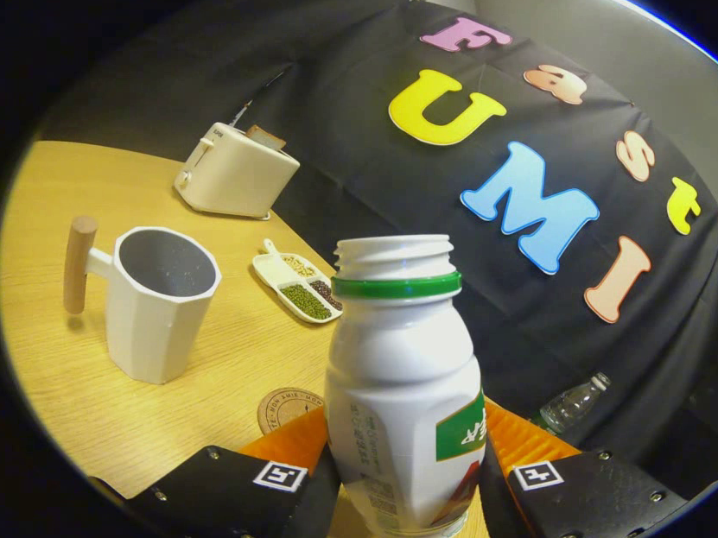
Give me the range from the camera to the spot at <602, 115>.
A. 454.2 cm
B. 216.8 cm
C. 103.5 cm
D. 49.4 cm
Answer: D. 49.4 cm
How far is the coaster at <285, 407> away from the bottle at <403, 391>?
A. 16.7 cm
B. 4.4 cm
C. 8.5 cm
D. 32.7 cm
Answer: A. 16.7 cm
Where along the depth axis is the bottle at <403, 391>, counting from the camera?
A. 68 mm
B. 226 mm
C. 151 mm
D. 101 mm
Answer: A. 68 mm
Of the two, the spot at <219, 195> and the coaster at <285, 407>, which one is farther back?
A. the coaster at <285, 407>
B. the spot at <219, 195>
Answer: B. the spot at <219, 195>
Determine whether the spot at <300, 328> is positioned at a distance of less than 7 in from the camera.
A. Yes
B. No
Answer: B. No
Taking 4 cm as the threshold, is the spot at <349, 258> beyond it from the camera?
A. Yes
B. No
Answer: A. Yes
